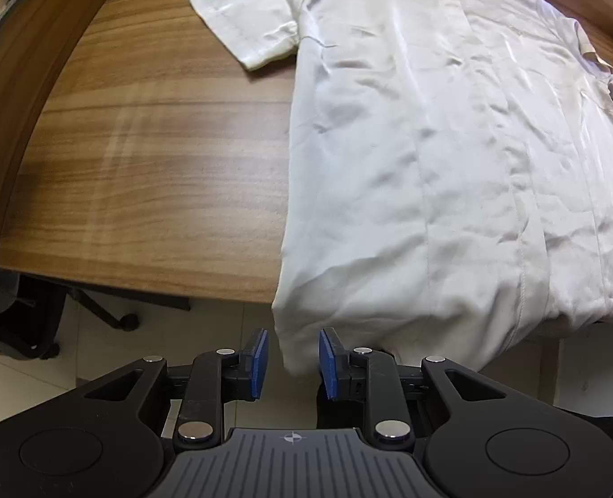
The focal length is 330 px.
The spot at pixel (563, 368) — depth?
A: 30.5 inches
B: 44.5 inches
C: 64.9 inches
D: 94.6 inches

A

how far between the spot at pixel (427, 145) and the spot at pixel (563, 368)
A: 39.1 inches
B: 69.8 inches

A

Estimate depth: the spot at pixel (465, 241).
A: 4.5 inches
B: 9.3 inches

B

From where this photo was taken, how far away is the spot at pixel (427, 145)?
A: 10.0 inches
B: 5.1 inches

A

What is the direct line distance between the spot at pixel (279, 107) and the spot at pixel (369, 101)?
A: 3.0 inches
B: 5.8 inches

A

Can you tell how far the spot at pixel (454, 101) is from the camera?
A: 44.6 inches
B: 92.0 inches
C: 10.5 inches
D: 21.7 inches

C

